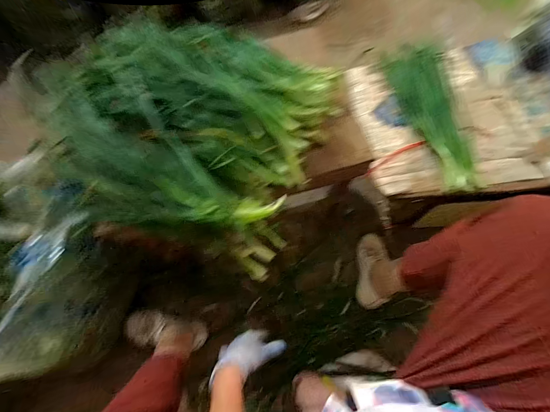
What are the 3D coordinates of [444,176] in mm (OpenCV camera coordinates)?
(399, -70, 588)

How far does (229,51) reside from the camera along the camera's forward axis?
0.439 meters

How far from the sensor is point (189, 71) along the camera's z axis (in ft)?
1.471

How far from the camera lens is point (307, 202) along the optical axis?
0.874 metres

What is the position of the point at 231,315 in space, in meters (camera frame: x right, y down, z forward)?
(-0.144, 0.359, 0.819)

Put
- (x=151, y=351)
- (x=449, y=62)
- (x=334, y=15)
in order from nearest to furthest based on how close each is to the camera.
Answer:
(x=151, y=351) < (x=449, y=62) < (x=334, y=15)

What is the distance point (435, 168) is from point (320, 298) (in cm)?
49.1

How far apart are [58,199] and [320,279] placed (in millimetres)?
744

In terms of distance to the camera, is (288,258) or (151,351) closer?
(151,351)

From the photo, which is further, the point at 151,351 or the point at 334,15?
the point at 334,15

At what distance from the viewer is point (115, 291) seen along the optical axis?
664 millimetres

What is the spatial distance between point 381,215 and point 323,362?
0.507 m

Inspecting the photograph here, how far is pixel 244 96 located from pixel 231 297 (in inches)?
25.64

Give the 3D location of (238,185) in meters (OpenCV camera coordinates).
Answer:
(-0.066, -0.037, 0.449)

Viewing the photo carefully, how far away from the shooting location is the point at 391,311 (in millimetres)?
727

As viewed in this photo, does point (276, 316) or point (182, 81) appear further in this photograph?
point (276, 316)

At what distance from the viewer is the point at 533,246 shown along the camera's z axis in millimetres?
356

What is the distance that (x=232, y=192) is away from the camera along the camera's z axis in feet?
1.466

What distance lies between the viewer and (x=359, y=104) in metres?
0.714

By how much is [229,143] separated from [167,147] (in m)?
0.107

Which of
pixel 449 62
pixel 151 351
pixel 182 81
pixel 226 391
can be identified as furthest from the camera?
pixel 449 62

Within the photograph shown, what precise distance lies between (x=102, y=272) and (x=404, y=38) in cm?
149.5

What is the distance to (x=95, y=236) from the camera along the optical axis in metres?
0.609
